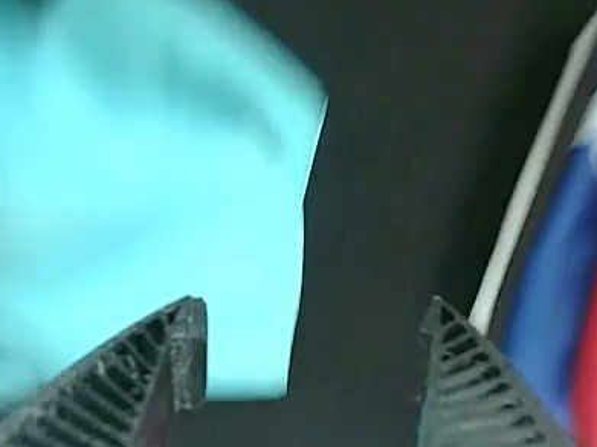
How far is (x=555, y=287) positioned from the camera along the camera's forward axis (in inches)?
9.35

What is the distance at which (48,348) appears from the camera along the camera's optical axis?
0.265 meters

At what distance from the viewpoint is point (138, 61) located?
0.270 m

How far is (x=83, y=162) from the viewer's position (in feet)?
0.874

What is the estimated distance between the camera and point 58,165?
265mm

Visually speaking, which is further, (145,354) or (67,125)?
(67,125)

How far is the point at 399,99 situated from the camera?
0.286 meters

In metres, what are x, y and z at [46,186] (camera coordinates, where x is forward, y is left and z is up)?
(0.264, 0.099, 0.014)

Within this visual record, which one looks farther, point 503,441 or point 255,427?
point 255,427

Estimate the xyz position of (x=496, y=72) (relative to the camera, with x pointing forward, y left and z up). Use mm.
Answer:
(291, -82, 62)

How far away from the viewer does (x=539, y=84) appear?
29.2 cm

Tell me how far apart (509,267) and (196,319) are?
163mm

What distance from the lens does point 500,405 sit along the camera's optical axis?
10.3cm

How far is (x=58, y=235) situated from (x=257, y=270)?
0.261 ft

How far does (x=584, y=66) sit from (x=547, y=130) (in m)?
0.027

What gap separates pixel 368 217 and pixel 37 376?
0.146 meters

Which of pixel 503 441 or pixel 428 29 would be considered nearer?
pixel 503 441

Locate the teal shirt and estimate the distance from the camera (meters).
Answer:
(35, 235), 0.264 meters
